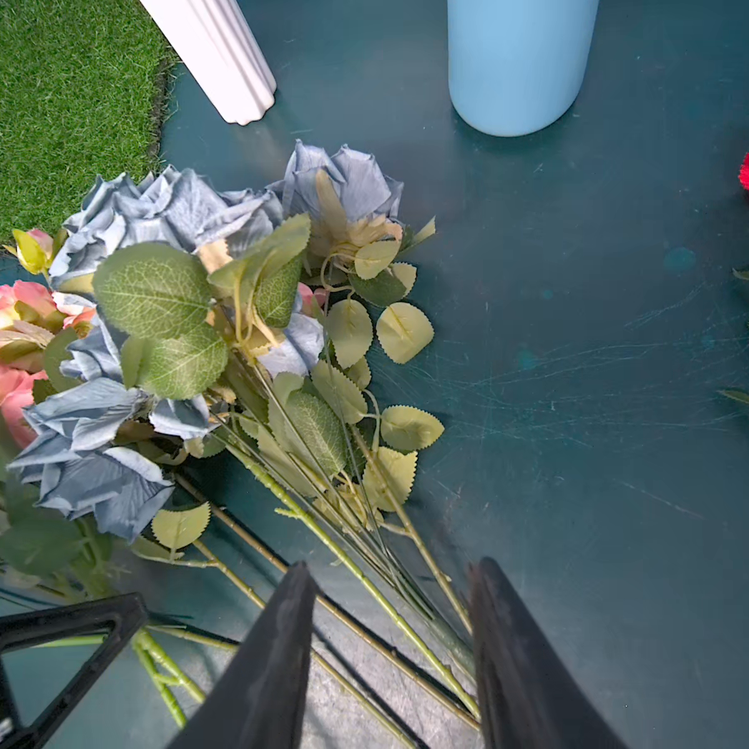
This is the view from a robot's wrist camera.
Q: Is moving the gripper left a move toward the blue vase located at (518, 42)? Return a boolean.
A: False
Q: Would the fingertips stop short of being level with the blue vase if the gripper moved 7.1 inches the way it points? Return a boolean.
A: True
